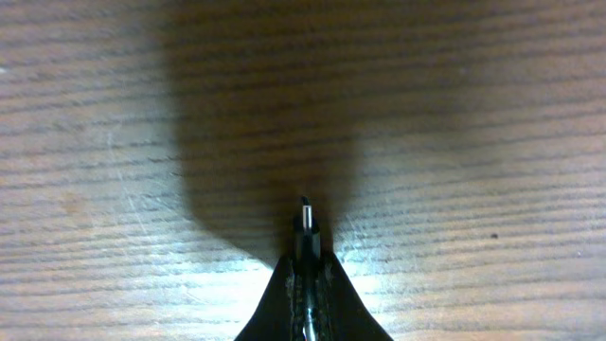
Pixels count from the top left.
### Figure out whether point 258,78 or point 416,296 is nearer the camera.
point 258,78

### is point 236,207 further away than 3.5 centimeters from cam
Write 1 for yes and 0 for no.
1

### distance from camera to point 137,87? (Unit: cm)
7.3 centimeters

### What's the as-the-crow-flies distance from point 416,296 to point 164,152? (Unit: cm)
9.3 centimeters

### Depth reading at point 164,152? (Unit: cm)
7.9 centimeters

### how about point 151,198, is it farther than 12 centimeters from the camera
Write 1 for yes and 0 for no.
0

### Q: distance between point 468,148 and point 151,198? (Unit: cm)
8.8 centimeters

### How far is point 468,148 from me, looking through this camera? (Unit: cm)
8.3 centimeters

